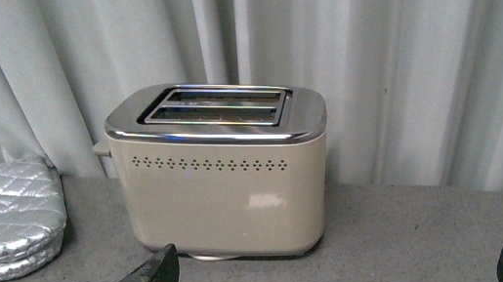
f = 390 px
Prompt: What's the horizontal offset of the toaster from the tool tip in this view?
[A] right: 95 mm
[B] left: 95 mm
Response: [B]

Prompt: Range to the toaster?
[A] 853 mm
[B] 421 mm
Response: [B]

